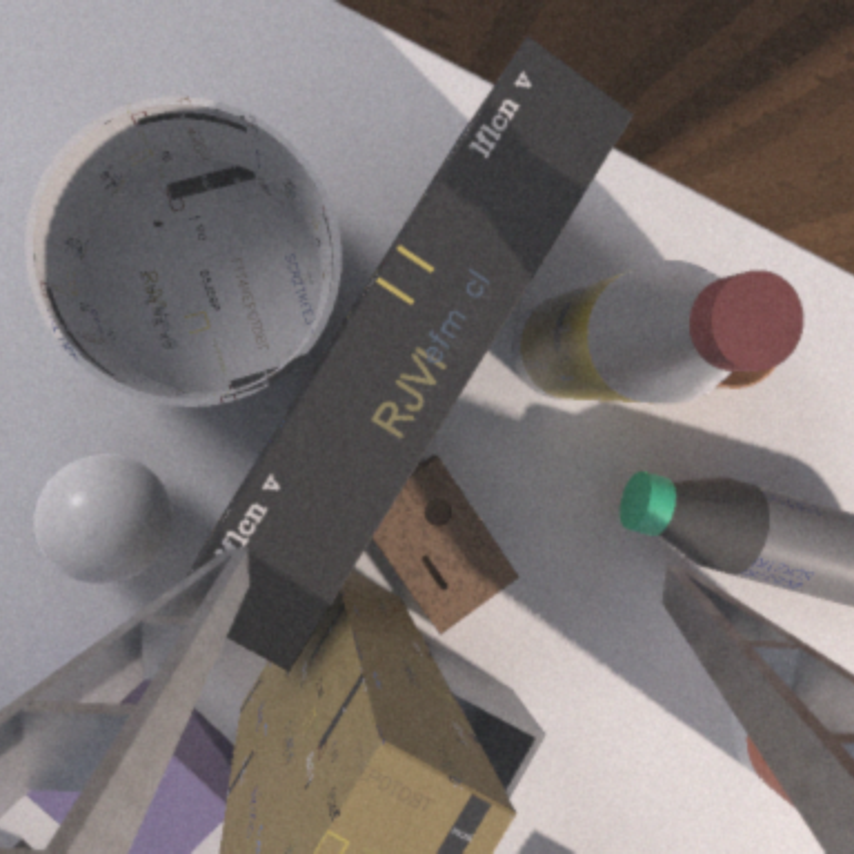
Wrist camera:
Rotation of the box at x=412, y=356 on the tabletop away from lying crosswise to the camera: 58°
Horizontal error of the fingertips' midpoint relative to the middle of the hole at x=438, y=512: 5.1 cm
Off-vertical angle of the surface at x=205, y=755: 0°
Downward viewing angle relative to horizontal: 79°
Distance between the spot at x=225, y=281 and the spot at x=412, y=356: 13.5 cm
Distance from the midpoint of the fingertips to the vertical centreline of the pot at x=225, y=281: 10.9 cm
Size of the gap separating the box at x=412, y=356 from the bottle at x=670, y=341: 2.7 cm
